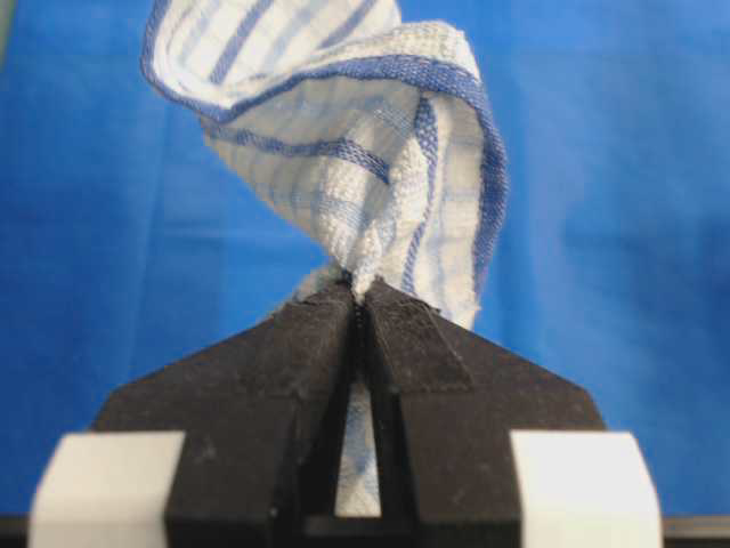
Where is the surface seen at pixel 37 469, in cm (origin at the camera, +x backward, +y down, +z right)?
(-52.5, 14.7, -22.9)

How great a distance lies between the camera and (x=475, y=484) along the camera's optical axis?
0.083 metres

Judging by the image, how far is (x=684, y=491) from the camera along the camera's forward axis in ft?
1.683

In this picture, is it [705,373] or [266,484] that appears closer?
[266,484]

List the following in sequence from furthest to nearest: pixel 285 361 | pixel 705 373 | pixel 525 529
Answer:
pixel 705 373 > pixel 285 361 > pixel 525 529

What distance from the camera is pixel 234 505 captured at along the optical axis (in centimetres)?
7.6

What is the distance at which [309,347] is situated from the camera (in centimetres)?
11.3

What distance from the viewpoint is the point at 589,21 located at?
708mm

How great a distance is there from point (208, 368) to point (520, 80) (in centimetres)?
63.1

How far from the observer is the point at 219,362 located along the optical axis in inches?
4.12

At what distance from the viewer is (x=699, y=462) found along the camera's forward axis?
52.2 cm

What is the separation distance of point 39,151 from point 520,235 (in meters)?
0.429

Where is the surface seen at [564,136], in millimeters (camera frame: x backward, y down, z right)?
(-651, -118, 190)

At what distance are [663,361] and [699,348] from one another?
3.2 centimetres

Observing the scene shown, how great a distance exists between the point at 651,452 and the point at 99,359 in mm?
419

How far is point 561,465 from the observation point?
0.075 metres

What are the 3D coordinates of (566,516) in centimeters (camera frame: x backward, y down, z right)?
(-7.0, 2.4, 2.1)

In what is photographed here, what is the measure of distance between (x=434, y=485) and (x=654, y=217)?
0.589 meters

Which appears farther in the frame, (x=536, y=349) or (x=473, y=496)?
(x=536, y=349)

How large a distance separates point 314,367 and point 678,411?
0.510 metres

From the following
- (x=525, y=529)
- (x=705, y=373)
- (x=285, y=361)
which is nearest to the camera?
(x=525, y=529)

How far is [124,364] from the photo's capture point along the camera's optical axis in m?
0.556

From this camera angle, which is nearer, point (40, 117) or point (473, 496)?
point (473, 496)
